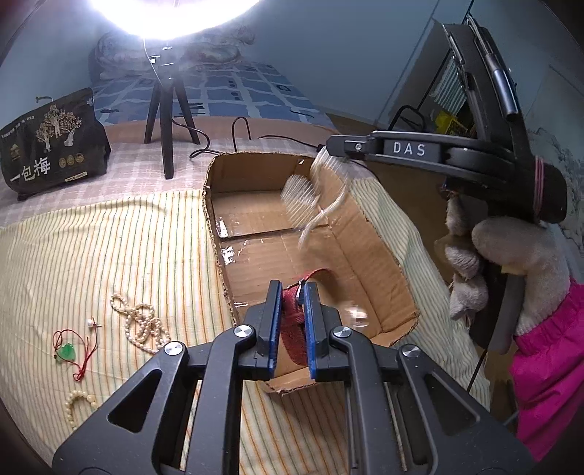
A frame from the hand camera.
Report the point-to-point distance between the watch at (x=292, y=322) and the open cardboard box at (x=354, y=243).
a: 18.5 cm
b: 31.2 cm
a

Depth-wise, how much farther is pixel (x=244, y=267) than the watch at (x=292, y=322)?
a: 5.6 cm
b: 3.8 cm
c: 12.5 cm
d: 8.4 cm
c

Pick the farther one: pixel (x=362, y=147) or the open cardboard box at (x=354, y=243).
a: pixel (x=362, y=147)
b: the open cardboard box at (x=354, y=243)
b

Find the distance between pixel (x=234, y=187) and the camera.
a: 45.7 cm
b: 30.1 cm
c: 105.3 cm
d: 69.4 cm
b

Could you estimate how far pixel (x=219, y=63) is from the camera?
a: 34.0 cm
b: 78.4 cm
c: 51.7 cm
b

For this image, determine the depth of pixel (x=236, y=254).
a: 24.8 cm
b: 14.4 cm
c: 42.6 cm
a

Depth-wise, pixel (x=179, y=147) or pixel (x=387, y=365): which comes first?
a: pixel (x=179, y=147)
b: pixel (x=387, y=365)
b

